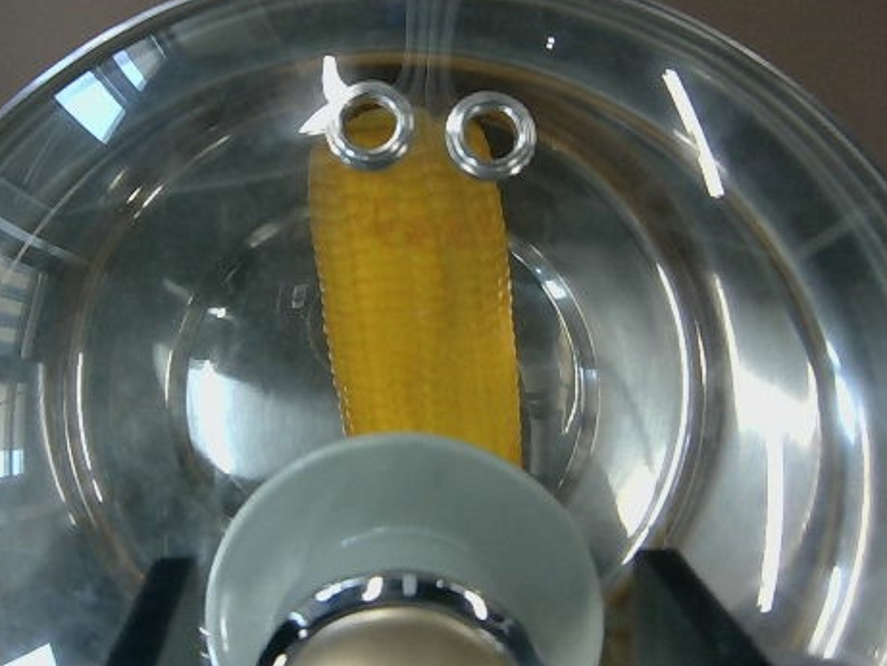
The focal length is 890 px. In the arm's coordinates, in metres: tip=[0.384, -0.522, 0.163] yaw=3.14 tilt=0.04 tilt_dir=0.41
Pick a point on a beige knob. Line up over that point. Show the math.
Beige knob: pixel (401, 665)
Going straight down, the gripper lands at: (412, 586)
Gap right in the picture ≈ -0.002 m
Gap up in the picture ≈ 0.004 m
Picture right, in the arm's axes = (cos(yaw), sin(yaw)) = (cos(3.14), sin(3.14)) = (-1.000, 0.002)
Picture up, in the arm's axes = (-sin(yaw), cos(yaw)) = (-0.002, -1.000)
Move = gap right × picture right + gap up × picture up = -0.002 × (-1.000, 0.002) + 0.004 × (-0.002, -1.000) = (0.002, -0.004) m
Goal = tip + move = (0.384, -0.522) + (0.002, -0.004) = (0.386, -0.526) m
Length of the move = √(0.002² + (-0.004)²) = 0.004 m
Lined up already (within 0.02 m)? 0.004 < 0.02, so yes
